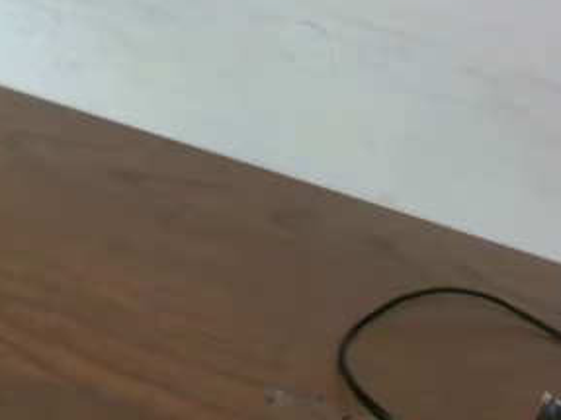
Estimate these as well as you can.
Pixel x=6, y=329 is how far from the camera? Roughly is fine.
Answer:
The camera is 33 centimetres from pixel x=6, y=329.
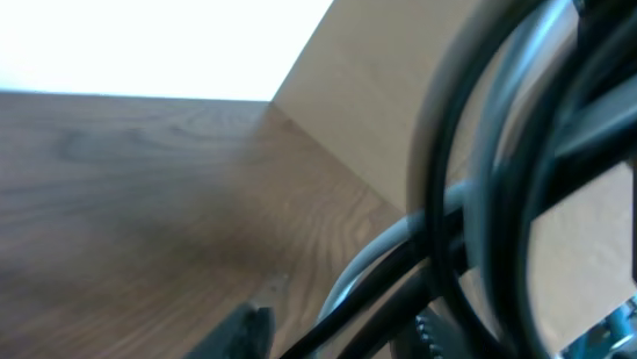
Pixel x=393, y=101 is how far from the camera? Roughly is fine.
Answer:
The camera is 78 centimetres from pixel x=393, y=101.
